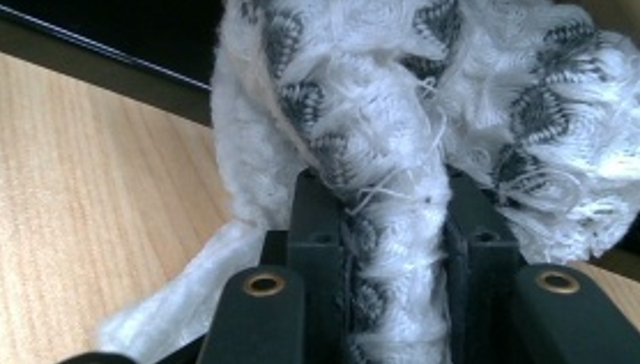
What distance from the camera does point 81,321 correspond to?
9.5cm

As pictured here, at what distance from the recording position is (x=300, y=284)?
0.224ft

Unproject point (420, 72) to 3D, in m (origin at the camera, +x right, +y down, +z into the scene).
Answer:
(0.017, -0.019, 0.085)

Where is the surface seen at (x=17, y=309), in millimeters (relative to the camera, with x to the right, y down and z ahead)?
(-55, 23, 94)

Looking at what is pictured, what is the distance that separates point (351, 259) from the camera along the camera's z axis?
0.262 feet

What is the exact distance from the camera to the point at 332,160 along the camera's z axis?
8.0cm

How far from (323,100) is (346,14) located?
0.57 inches

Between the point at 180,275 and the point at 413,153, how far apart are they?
0.049m

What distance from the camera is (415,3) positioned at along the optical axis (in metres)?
0.082

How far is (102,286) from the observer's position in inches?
3.90

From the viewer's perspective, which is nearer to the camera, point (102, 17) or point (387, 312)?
point (387, 312)

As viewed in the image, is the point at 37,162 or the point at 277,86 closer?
the point at 277,86

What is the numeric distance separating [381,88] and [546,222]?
0.132 feet

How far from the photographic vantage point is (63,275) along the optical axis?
9.8cm

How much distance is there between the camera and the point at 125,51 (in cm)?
11.0

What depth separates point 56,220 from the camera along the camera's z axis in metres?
0.102

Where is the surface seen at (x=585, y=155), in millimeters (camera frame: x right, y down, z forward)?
(45, -5, 83)

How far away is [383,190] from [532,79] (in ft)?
0.112

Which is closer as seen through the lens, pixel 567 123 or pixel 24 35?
pixel 567 123

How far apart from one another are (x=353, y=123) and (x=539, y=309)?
3.7cm
